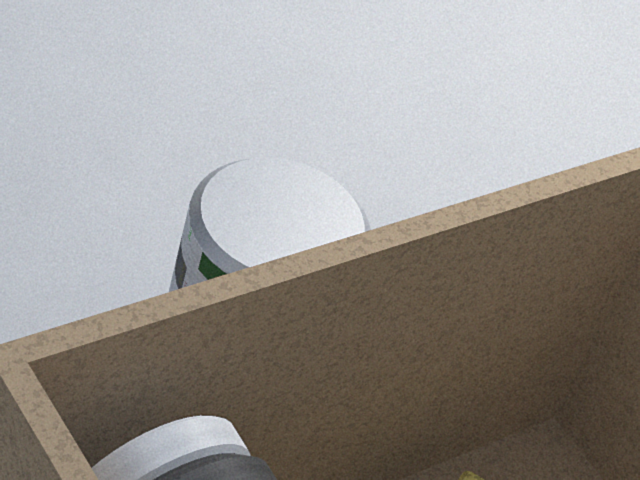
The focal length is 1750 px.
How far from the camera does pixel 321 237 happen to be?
687 millimetres

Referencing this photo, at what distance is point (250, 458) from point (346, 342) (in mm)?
90

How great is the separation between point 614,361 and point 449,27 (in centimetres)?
29.7

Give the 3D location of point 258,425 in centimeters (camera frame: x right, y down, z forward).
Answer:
(-2.3, 6.8, 64.6)

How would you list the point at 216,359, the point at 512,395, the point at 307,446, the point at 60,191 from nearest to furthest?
the point at 216,359 → the point at 307,446 → the point at 512,395 → the point at 60,191

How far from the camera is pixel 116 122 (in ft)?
2.854

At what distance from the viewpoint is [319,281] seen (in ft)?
1.954

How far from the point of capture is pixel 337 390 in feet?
2.165

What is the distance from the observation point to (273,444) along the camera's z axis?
0.663 metres

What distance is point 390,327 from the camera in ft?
2.123

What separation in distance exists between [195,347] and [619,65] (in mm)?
482

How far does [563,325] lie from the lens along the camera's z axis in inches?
28.67

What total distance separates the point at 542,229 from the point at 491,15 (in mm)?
365

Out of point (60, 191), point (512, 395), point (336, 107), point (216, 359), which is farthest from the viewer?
point (336, 107)

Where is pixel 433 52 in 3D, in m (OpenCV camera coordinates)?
(0.063, -0.103, 0.965)

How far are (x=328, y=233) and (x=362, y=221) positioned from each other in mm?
17

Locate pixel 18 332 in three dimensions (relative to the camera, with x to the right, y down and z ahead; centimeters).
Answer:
(-13.1, 4.0, 76.4)

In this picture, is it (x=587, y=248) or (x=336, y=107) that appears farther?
(x=336, y=107)

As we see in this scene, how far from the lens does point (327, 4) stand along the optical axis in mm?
974

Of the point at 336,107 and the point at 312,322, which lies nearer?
the point at 312,322

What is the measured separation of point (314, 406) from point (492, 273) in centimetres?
8.4

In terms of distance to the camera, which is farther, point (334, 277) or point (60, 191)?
point (60, 191)

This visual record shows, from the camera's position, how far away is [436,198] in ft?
2.897
